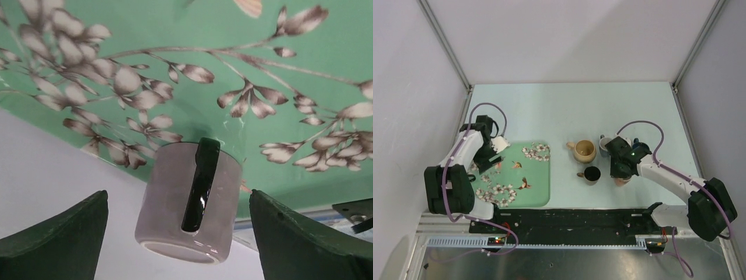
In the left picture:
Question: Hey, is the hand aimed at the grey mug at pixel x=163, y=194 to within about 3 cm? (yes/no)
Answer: No.

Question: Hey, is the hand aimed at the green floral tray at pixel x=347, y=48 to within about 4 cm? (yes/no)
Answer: No.

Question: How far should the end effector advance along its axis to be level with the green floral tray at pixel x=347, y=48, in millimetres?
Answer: 48

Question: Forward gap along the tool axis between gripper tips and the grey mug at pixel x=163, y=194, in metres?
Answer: 0.041

